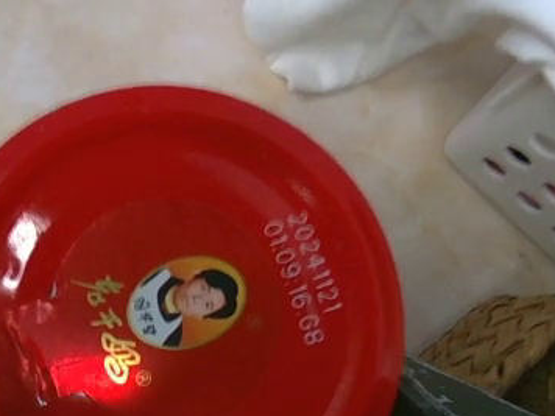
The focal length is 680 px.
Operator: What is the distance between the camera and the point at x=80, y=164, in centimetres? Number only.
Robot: 9.0
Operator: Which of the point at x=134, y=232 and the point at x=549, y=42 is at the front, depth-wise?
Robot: point at x=134, y=232
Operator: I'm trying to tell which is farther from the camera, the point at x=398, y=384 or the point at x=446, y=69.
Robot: point at x=446, y=69
